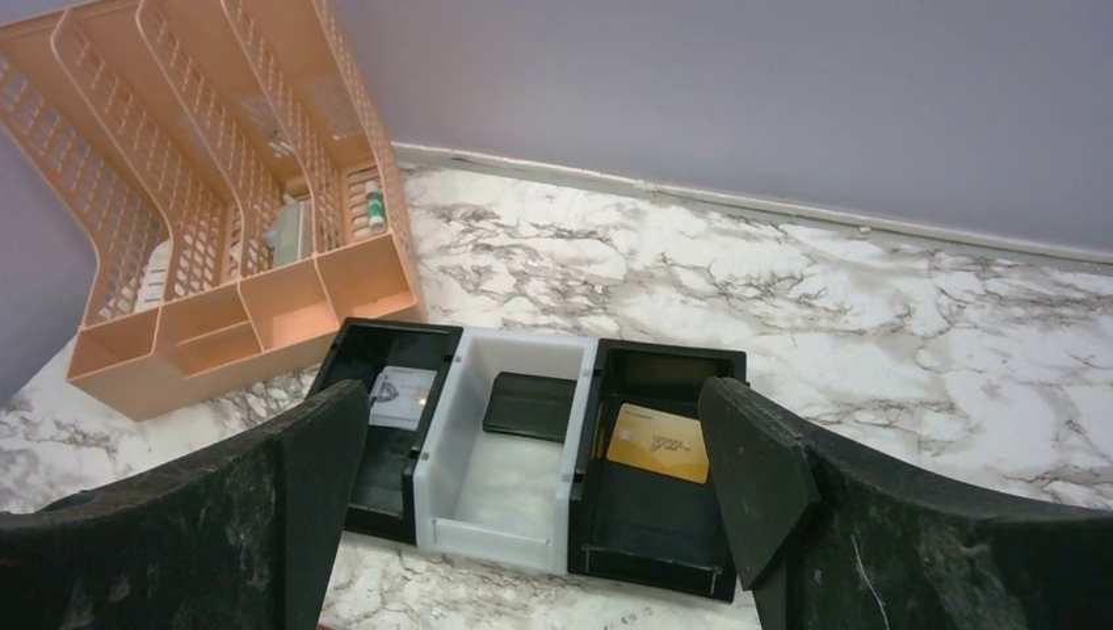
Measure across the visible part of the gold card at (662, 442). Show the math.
Physical span ~ 5.4 cm
Endpoints: (655, 472), (669, 413)
Span in pixels = sqrt((669 - 655)**2 + (472 - 413)**2) = 61 px
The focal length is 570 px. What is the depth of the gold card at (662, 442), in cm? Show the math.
Distance from the camera = focal length * physical span / span in pixels = 570 * 5.4 / 61 = 50.5 cm
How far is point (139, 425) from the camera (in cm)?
58.9
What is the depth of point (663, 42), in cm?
56.5
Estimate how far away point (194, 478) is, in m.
0.083
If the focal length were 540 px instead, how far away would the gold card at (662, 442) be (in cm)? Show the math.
Distance from the camera = focal length * physical span / span in pixels = 540 * 5.4 / 61 = 47.8 cm
